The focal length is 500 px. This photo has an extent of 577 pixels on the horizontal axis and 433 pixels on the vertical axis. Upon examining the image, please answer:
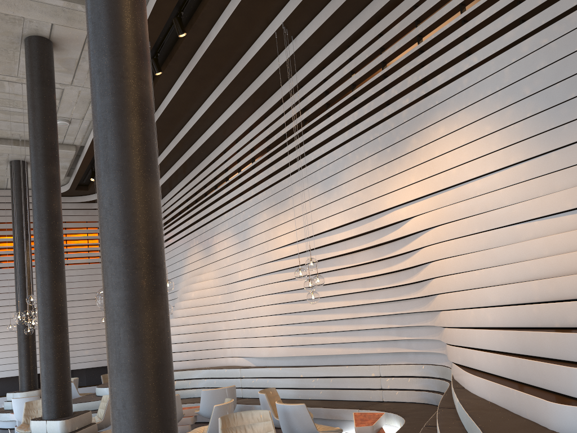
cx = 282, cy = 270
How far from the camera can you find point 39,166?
6.80m

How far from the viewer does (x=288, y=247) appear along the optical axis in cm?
796

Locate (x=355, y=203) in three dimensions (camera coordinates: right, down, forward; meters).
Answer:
(0.94, -0.87, 6.46)

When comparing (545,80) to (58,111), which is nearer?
(545,80)

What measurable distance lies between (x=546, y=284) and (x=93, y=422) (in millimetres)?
7038

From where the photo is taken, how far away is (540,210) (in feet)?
14.0

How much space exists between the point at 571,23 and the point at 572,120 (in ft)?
2.57

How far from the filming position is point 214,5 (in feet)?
21.8

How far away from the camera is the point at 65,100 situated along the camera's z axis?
30.3ft

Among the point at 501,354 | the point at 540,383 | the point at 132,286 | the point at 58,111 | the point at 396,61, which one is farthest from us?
the point at 58,111

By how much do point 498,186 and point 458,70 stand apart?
4.23 ft

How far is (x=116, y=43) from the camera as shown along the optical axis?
117 inches

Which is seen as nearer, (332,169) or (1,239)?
(332,169)

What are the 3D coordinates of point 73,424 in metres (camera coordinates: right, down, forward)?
(-2.70, 1.99, 6.41)

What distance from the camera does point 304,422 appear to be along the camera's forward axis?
5.46 m

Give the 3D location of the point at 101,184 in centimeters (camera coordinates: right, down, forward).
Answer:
(-107, -51, 293)

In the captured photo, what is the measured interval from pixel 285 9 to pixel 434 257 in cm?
381

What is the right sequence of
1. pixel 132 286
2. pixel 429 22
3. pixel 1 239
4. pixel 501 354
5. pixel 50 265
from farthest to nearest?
pixel 1 239 > pixel 50 265 > pixel 429 22 > pixel 501 354 > pixel 132 286

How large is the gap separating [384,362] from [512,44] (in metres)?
4.39

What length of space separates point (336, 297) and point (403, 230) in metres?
1.92

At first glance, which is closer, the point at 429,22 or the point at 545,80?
the point at 545,80

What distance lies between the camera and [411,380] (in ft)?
22.7

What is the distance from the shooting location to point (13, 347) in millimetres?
13950
